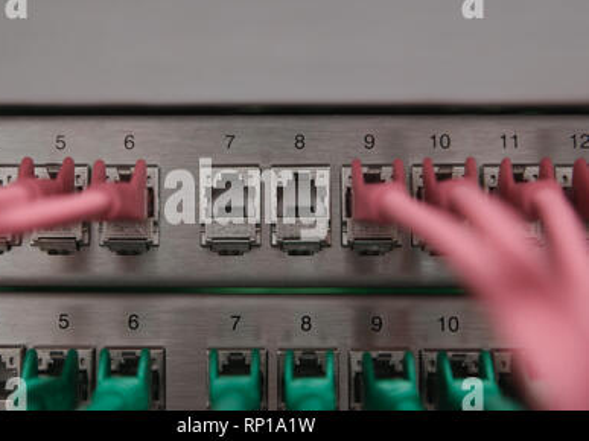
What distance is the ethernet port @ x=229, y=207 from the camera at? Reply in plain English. Its depth is about 7.7 inches.
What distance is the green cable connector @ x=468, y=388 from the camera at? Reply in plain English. Its depth is about 7.1 inches.
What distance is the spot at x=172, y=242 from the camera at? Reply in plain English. Its depth is about 7.8 inches.
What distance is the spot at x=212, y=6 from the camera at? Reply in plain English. Its depth is about 7.8 inches.
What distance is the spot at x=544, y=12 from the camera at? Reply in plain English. Its depth is about 7.6 inches.
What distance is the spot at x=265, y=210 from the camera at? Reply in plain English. Its depth is about 7.7 inches.
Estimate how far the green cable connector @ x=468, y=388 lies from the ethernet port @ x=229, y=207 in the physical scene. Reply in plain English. I get 2.8 inches.
